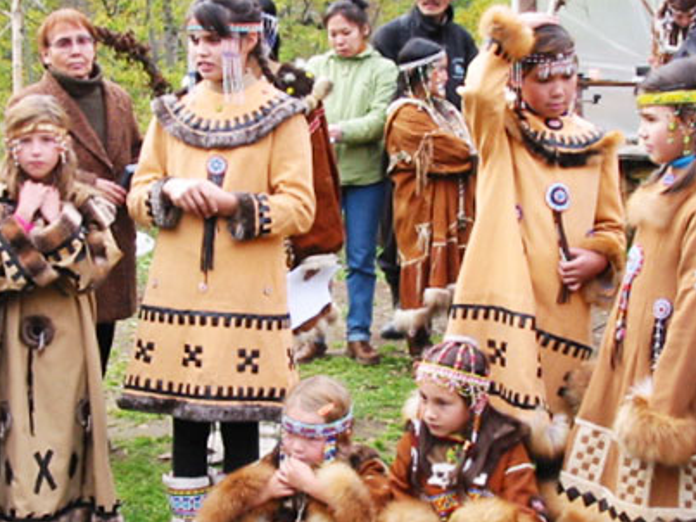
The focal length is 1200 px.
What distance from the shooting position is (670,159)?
3.63 meters

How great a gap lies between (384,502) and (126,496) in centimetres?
190

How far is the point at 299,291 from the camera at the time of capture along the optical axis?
589 cm

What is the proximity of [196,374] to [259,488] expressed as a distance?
0.48m

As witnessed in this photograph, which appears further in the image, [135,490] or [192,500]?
[135,490]

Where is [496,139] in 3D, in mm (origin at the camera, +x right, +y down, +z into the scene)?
(489, -401, 3994)

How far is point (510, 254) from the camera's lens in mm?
3949

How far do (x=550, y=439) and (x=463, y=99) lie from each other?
113 centimetres

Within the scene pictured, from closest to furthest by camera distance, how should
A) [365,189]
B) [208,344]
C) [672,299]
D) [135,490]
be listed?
[672,299], [208,344], [135,490], [365,189]

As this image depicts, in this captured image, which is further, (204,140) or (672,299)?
(204,140)

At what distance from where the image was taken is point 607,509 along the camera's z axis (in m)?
3.52

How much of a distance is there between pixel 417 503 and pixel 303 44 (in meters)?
19.3

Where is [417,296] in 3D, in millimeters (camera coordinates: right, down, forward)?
(407, 209, 7103)

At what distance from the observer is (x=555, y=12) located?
9915 mm

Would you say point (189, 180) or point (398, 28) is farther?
point (398, 28)

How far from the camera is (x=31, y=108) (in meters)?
4.13

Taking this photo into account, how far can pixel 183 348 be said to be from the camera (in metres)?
4.16

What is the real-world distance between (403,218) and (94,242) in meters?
3.18

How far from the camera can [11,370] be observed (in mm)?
4128

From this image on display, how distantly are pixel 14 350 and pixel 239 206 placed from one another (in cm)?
93

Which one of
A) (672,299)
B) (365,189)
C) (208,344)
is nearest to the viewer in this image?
(672,299)

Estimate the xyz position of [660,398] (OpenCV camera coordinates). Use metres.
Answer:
(0.88, 0.39, 3.40)

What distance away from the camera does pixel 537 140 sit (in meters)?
4.04
